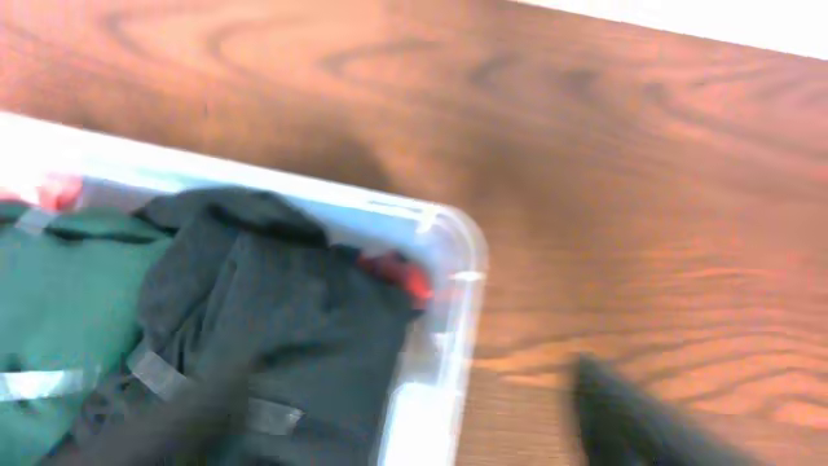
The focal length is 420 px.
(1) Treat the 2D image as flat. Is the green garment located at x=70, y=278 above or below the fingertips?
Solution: above
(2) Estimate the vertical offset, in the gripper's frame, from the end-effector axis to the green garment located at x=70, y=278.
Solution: 3.3 cm down
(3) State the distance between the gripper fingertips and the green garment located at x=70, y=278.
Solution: 19.5 cm
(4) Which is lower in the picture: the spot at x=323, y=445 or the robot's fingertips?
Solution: the spot at x=323, y=445
